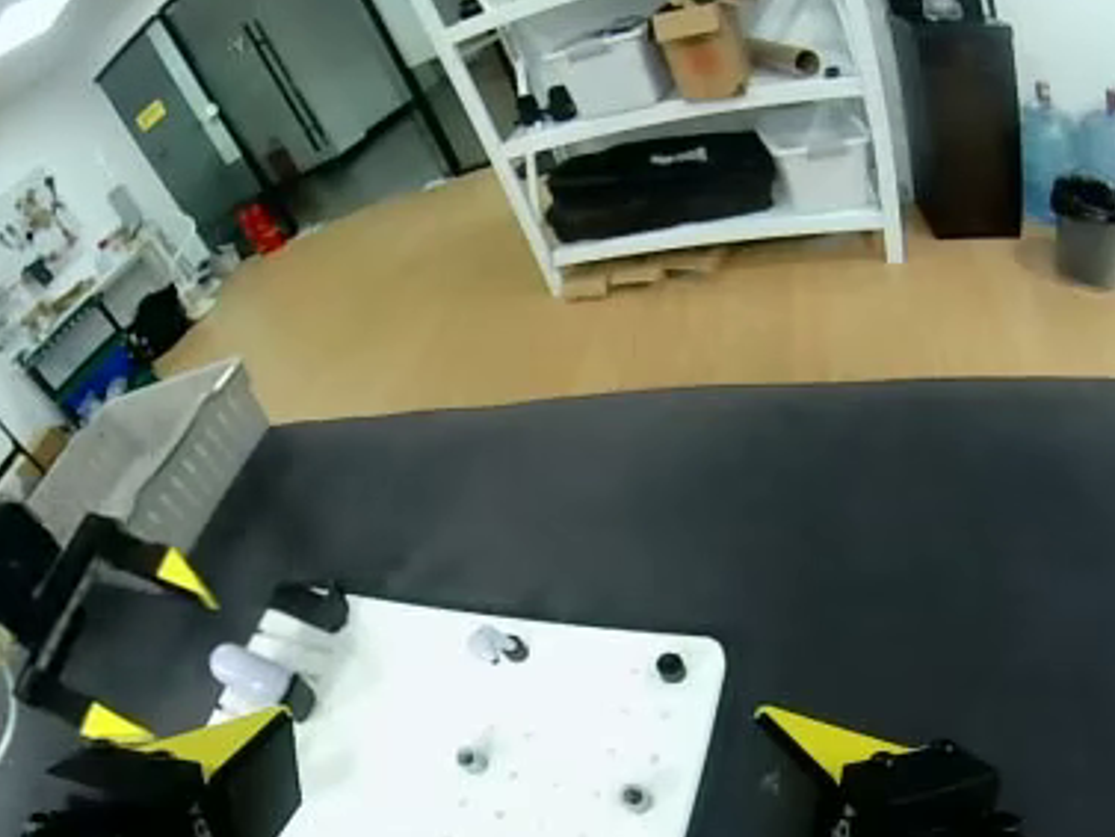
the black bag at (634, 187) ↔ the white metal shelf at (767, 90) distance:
0.585m.
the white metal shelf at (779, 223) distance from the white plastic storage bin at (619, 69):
0.683m.
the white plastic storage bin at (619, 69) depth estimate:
1.404m.
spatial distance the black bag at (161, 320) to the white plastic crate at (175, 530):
4.177m.
